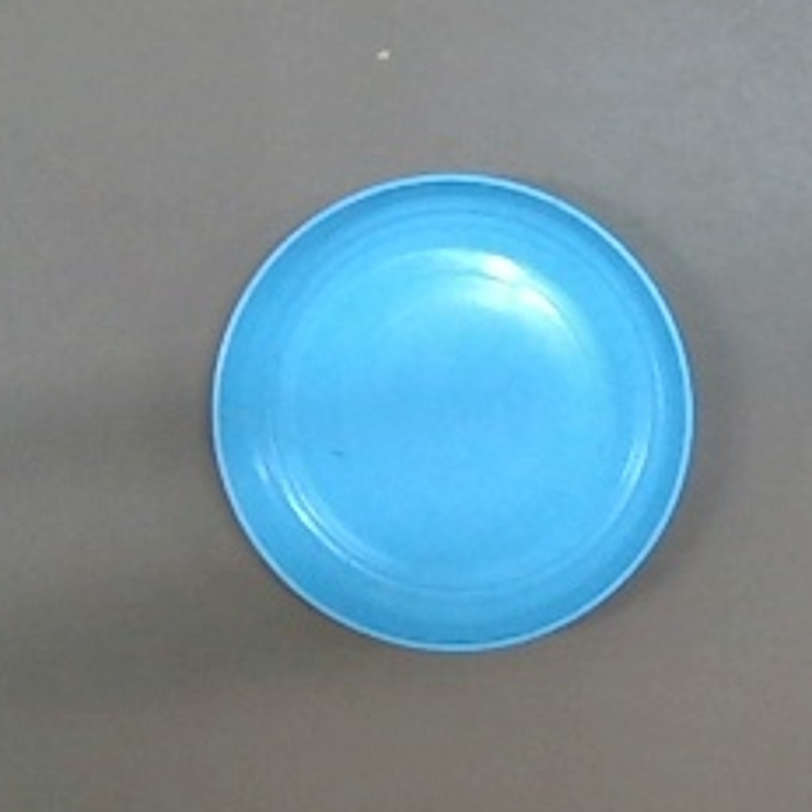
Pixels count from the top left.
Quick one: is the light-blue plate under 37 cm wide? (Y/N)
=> Y.
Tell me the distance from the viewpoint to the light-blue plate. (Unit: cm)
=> 57.1
